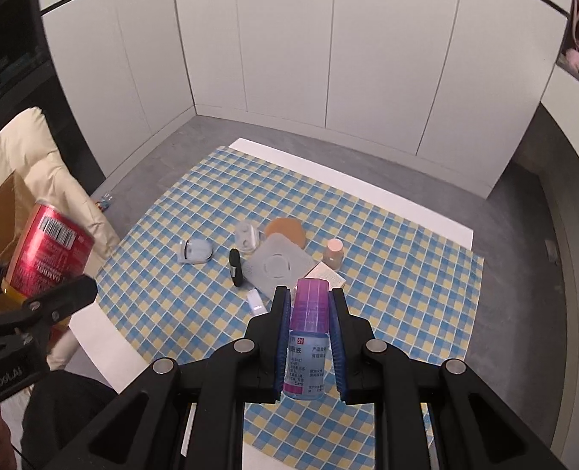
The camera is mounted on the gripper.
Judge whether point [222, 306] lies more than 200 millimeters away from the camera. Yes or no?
Yes
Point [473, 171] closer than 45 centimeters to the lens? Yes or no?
No
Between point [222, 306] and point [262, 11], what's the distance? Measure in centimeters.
118.5
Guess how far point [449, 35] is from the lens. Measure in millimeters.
606
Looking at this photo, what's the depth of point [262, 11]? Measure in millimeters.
840
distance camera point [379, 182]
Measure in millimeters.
1124
